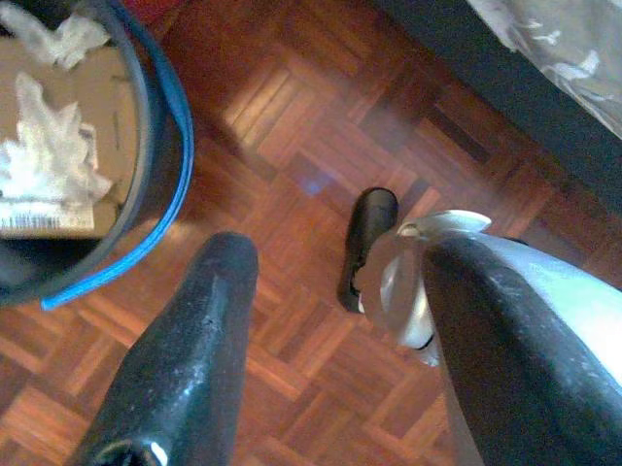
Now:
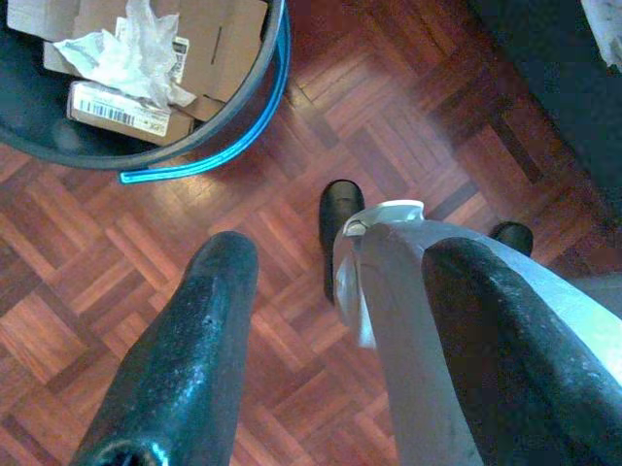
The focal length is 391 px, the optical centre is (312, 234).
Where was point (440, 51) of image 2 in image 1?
[357, 59]
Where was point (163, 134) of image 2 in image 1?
[92, 227]
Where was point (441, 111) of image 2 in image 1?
[372, 116]
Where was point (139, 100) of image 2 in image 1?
[59, 201]
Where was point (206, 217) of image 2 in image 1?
[170, 276]
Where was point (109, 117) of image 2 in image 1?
[34, 226]
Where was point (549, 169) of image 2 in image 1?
[495, 146]
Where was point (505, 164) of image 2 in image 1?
[450, 152]
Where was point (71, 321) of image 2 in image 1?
[70, 403]
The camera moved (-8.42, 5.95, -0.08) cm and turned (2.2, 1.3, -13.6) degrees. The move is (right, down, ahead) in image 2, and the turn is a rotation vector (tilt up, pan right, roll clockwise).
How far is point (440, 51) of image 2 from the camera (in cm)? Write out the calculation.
Same point in image 1: (357, 59)
Lens distortion: small
With the camera's turn undone = (357, 59) rotated by (-2.2, -1.3, 13.6) degrees = (385, 91)
Disparity in x = 385 − 440 = -55 px
Pixels from centre = 385 − 312 = 73 px
Depth = (focal length × move right − pixels from centre × move ahead) ÷ disparity = (391 × (-8.42) − 73 × (-0.08)) ÷ (-55) = (-3292.22 − (-5.84)) ÷ (-55) = -3286.38 ÷ (-55) = 59.8 cm
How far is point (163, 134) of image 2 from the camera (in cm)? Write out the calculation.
Same point in image 1: (92, 227)
Lens distortion: small
With the camera's turn undone = (92, 227) rotated by (-2.2, -1.3, 13.6) degrees = (87, 189)
Disparity in x = 87 − 163 = -76 px
Pixels from centre = 87 − 312 = -225 px
Depth = (focal length × move right − pixels from centre × move ahead) ÷ disparity = (391 × (-8.42) − (-225) × (-0.08)) ÷ (-76) = (-3292.22 − 18) ÷ (-76) = -3310.22 ÷ (-76) = 43.6 cm
